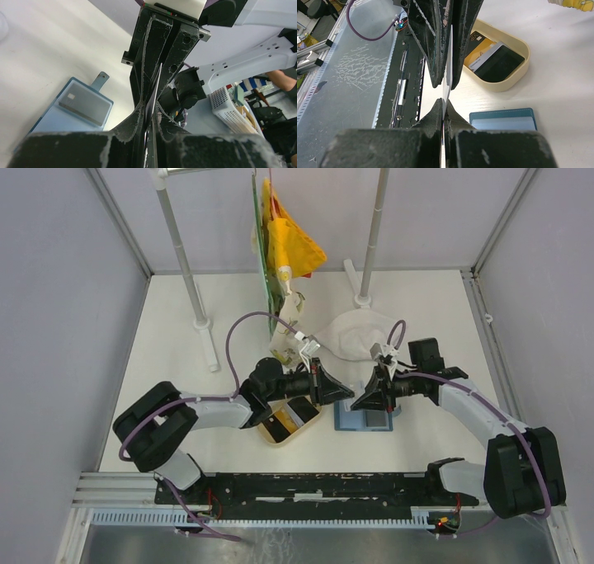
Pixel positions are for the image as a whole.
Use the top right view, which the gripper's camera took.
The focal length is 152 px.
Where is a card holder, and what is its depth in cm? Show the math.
Position in the image: (503, 114)
Edges: (469, 119), (535, 119)
Span in the image = 535 - 469 = 66 px
True span ≈ 10.3 cm
Depth = focal length * true span / span in the image = 152 * 10.3 / 66 = 23.7 cm
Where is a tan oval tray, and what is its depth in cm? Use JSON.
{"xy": [514, 82], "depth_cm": 26.0}
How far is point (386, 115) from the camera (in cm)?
36.1
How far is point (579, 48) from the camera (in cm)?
25.7
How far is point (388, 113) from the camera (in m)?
0.359
